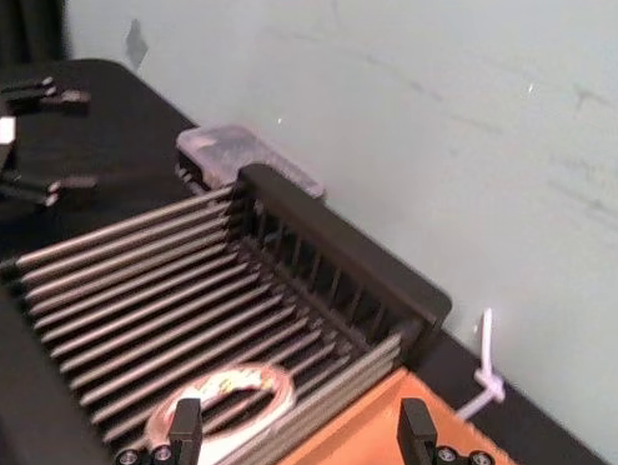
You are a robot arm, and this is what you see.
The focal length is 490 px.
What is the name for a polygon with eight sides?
An octagon
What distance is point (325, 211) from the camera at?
0.39m
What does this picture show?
A black rack with metal bars holds a pale ring-shaped object on a black table against a pale wall, with a clear plastic case behind it and an orange tray or box beside it.
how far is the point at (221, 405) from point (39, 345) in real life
0.13m
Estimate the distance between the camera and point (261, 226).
0.43m
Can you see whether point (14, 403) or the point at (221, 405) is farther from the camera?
The point at (221, 405)
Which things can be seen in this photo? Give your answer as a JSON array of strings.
["black rack with metal bars", "pale ring-shaped object", "orange tray or box", "clear plastic case", "white stick-like object", "black gripper fingers", "black table", "pale wall"]
